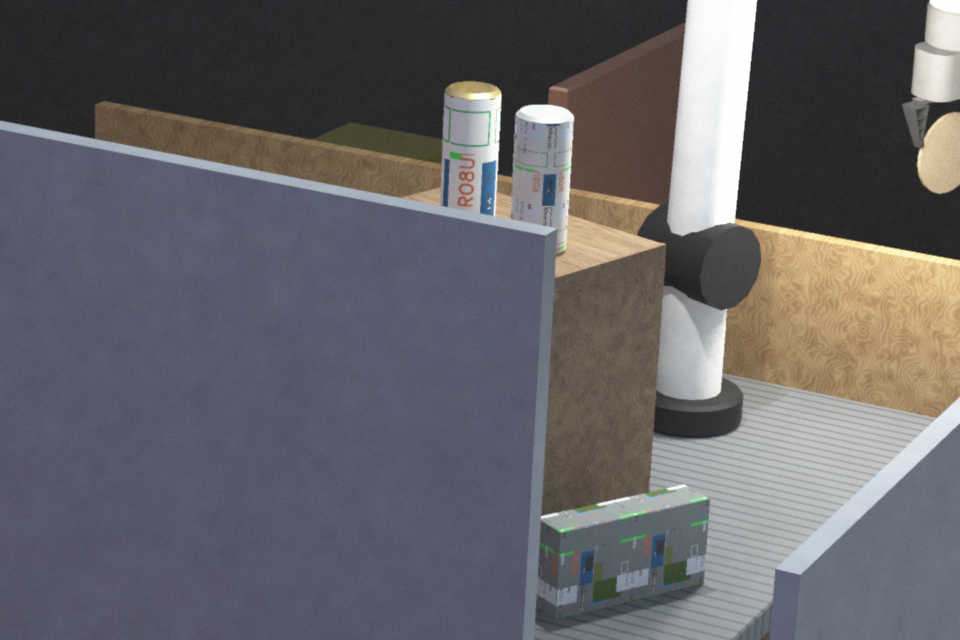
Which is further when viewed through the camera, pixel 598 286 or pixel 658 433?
pixel 658 433

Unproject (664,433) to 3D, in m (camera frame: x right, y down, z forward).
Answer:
(0.194, 0.119, 3.203)

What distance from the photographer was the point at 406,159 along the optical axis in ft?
11.55

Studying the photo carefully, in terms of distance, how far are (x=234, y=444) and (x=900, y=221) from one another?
341.7 cm

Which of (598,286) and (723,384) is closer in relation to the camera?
(598,286)

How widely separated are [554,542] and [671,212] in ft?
1.80

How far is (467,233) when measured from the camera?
7.179ft

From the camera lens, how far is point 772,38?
5542mm

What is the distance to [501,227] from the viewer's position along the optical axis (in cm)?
217.4

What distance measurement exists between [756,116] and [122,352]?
335.3cm

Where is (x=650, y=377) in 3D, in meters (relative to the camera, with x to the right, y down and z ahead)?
(0.163, 0.055, 2.909)

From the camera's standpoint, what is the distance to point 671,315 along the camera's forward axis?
318.9cm

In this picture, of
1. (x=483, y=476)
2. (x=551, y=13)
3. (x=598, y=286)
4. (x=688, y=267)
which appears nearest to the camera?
(x=483, y=476)

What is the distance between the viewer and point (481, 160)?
2.86 meters

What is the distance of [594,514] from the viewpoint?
276.7cm

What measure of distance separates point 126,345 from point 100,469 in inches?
4.37

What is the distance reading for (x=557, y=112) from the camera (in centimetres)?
279.2
